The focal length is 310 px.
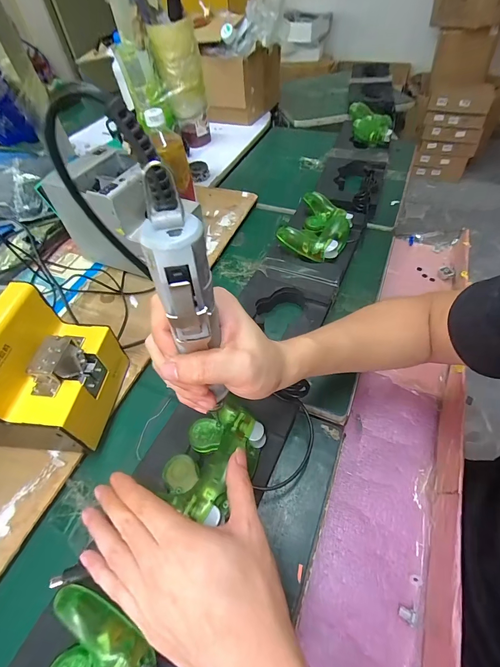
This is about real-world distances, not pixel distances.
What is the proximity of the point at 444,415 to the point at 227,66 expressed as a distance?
0.943 metres

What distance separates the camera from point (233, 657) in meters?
0.187

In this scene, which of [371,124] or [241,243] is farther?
[371,124]

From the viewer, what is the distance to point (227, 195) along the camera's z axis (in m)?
0.673

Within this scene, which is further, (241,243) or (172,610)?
(241,243)

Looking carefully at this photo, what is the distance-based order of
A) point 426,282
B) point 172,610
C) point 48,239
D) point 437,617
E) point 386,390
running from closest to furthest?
1. point 172,610
2. point 437,617
3. point 386,390
4. point 48,239
5. point 426,282

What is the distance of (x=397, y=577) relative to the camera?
358mm

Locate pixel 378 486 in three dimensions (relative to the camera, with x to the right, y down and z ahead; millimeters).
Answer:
(172, 205, 417)

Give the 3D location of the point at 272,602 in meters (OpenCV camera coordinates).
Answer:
(0.014, 0.176, 0.204)

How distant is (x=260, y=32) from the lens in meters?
0.822

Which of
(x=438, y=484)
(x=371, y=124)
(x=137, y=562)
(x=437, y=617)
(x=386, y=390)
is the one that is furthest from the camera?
(x=371, y=124)

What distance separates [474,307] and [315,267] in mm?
242

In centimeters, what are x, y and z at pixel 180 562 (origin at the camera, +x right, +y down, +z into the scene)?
(-4.6, 15.2, 20.7)

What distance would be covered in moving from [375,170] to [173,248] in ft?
2.227

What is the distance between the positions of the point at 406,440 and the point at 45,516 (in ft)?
1.499

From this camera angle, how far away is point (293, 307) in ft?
1.508

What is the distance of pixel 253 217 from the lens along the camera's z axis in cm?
64.7

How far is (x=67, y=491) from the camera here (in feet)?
1.116

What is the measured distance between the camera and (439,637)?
317 millimetres

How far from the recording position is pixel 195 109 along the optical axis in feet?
2.001

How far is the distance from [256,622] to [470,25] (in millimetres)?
2808

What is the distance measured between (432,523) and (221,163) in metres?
0.950

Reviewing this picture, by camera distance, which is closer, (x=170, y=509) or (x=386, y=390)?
(x=170, y=509)
